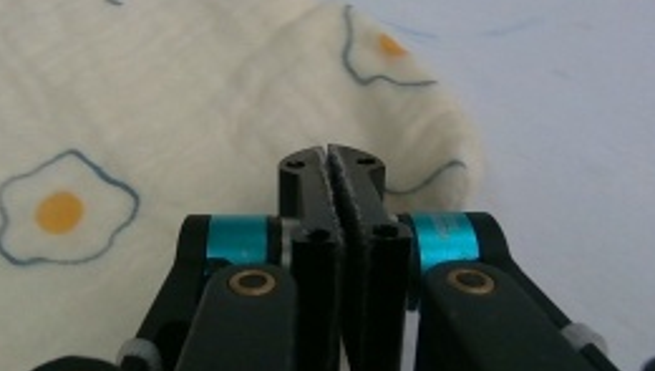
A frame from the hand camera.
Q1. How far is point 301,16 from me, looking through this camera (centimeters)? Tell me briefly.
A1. The estimated depth of point 301,16 from the camera is 13.8 centimeters.

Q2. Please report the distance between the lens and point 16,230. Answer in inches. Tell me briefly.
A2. From where the picture was taken, point 16,230 is about 4.4 inches away.

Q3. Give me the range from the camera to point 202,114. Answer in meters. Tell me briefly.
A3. Relative to the camera, point 202,114 sits at a depth of 0.125 meters.

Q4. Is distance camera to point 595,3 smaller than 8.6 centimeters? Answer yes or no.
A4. No

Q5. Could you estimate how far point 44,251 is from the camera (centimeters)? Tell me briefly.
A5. The distance between the lens and point 44,251 is 10.9 centimeters.

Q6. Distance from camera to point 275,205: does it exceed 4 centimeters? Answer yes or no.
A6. Yes

